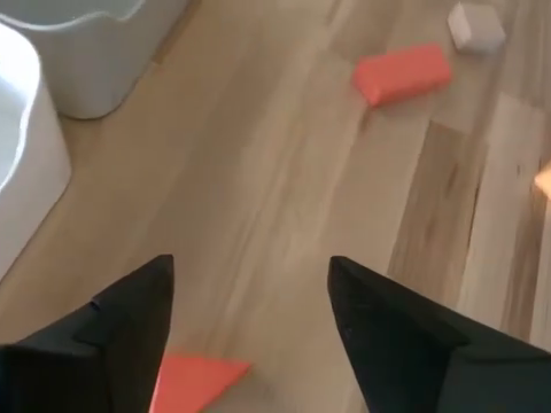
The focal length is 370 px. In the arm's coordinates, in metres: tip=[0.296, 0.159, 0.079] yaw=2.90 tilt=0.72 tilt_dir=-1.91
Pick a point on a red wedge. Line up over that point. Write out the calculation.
Red wedge: pixel (196, 375)
Spot straight below the gripper: (230, 309)
Error right in the image: about -0.017 m
Error up in the image: about -0.031 m
Image right, in the arm's axes = (cos(yaw), sin(yaw)) = (cos(2.90), sin(2.90)) = (-0.971, 0.239)
Image up, in the arm's axes = (-sin(yaw), cos(yaw)) = (-0.239, -0.971)
Move = error right * image right + error up * image up = -0.017 * (-0.971, 0.239) + (-0.031) * (-0.239, -0.971) = (0.024, 0.026) m
Goal = tip + move = (0.296, 0.159) + (0.024, 0.026) = (0.320, 0.185) m
Length of the move = sqrt(0.024^2 + 0.026^2) = 0.035 m
Lined up before moving (within 0.02 m)? 0.035 >= 0.02, so no
